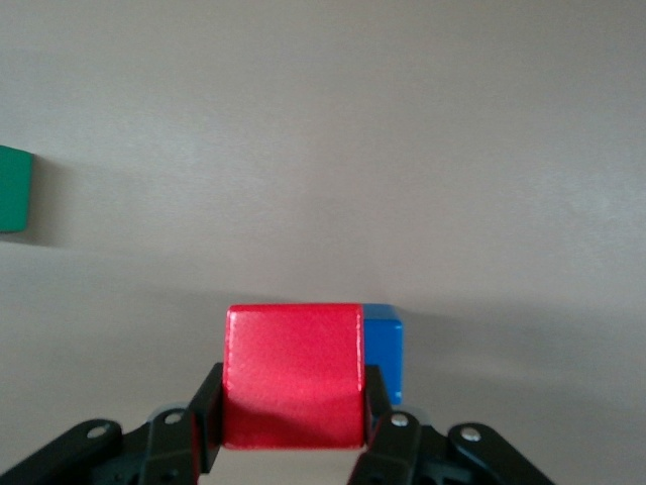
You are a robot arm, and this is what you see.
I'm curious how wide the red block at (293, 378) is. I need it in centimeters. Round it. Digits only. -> 5
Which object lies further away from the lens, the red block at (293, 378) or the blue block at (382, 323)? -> blue block
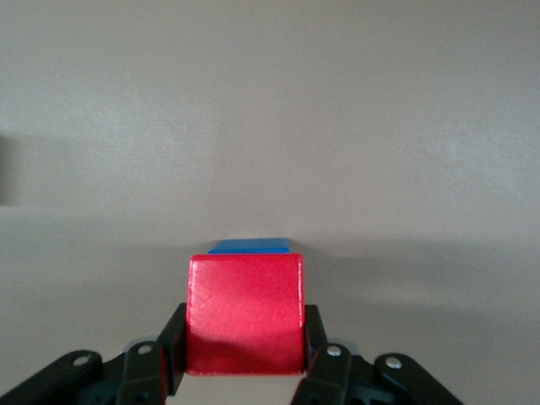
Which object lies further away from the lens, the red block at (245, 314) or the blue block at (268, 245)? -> blue block
